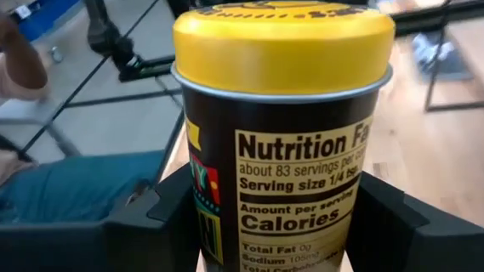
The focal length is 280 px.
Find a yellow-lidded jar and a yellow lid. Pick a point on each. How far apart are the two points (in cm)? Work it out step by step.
Yellow-lidded jar: pixel (281, 127), depth ~ 5.3 cm
Yellow lid: pixel (281, 35), depth ~ 4.4 cm
Difference across the image ~ 1.5 cm
Depth difference = 5.3 - 4.4 = 0.9 cm
Total distance = sqrt(difference across the image**2 + depth difference**2) = sqrt(1.5**2 + 0.9**2) = 1.7 cm
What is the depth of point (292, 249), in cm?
6.7
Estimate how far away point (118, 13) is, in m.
3.850
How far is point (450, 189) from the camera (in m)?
0.355
